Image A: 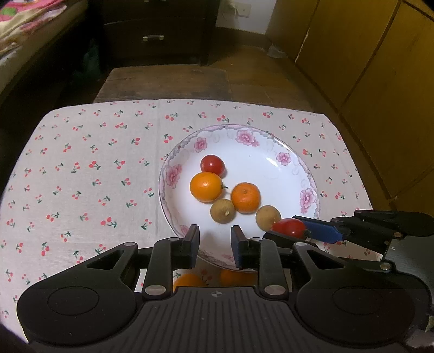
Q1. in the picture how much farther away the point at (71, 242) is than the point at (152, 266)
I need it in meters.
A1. 0.104 meters

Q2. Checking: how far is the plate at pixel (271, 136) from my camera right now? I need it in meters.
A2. 0.264 meters

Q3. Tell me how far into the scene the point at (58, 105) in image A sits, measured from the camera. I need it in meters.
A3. 0.437 meters

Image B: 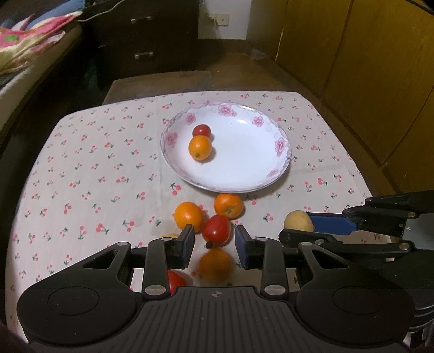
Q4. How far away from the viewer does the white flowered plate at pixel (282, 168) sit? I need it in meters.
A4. 0.254 meters

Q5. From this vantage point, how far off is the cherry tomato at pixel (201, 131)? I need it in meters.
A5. 0.294 meters

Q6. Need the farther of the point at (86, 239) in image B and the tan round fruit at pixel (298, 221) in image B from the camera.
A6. the point at (86, 239) in image B

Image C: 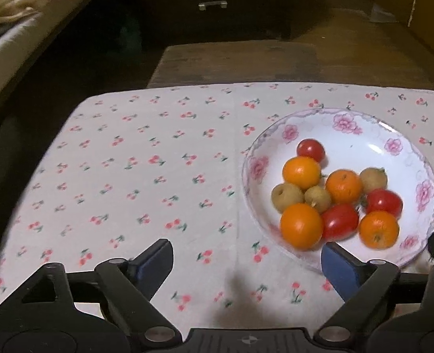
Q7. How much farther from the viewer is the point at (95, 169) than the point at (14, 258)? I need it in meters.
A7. 0.071 meters

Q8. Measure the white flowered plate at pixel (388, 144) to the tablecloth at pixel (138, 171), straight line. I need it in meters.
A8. 0.269 meters

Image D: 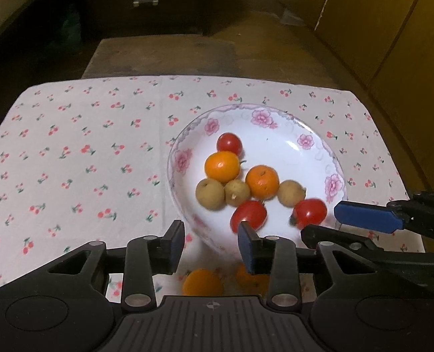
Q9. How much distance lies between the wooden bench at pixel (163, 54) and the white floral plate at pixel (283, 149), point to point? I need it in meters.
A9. 0.275 meters

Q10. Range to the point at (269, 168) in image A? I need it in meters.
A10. 0.268 meters

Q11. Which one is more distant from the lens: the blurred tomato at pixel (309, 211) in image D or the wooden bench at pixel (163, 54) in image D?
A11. the wooden bench

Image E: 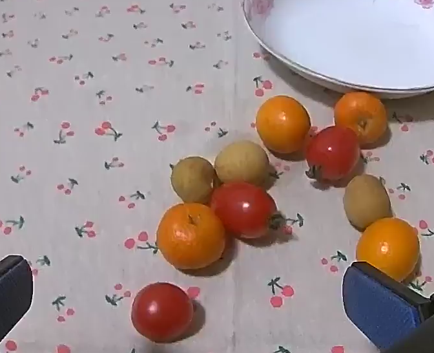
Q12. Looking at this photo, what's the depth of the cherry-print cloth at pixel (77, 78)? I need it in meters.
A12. 0.345 meters

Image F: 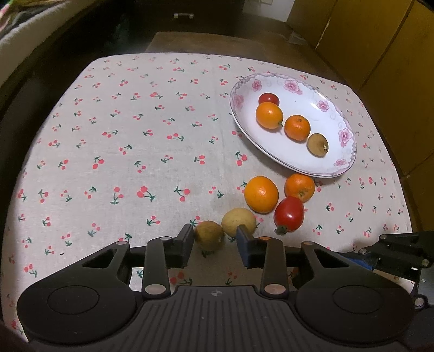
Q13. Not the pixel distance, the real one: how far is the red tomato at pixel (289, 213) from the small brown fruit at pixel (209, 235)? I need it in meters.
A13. 0.077 meters

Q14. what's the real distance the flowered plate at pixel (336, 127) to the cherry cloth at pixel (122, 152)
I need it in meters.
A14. 0.297 meters

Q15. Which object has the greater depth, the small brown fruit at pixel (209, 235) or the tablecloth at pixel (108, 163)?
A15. the tablecloth

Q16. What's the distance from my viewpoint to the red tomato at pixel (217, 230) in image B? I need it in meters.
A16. 0.211 meters

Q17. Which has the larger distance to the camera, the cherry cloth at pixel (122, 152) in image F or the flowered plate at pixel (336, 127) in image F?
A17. the flowered plate

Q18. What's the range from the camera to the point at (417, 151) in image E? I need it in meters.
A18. 0.297 meters

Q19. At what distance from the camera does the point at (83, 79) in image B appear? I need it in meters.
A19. 0.668 meters

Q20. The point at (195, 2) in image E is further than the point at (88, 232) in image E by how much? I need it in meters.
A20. 0.152 meters

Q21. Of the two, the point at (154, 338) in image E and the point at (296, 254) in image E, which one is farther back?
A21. the point at (296, 254) in image E

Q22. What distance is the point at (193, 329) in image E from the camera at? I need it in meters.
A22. 0.229 meters

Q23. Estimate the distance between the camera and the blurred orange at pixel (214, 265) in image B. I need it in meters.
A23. 0.193 meters

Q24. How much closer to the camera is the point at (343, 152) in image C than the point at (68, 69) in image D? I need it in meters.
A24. 0.391 meters

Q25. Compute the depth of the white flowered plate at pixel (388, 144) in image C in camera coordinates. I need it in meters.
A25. 0.274 meters

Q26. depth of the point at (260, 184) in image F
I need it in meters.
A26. 0.187 meters

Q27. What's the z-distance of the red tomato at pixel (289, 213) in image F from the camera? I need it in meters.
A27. 0.181 meters

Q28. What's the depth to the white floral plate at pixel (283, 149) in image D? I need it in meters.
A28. 0.290 meters

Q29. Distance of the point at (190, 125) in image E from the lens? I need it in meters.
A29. 0.315 meters

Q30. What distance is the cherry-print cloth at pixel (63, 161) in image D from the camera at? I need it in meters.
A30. 0.247 meters

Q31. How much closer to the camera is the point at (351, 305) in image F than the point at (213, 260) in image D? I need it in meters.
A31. 0.174 meters

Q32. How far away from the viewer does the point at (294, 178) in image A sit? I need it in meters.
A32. 0.253 meters

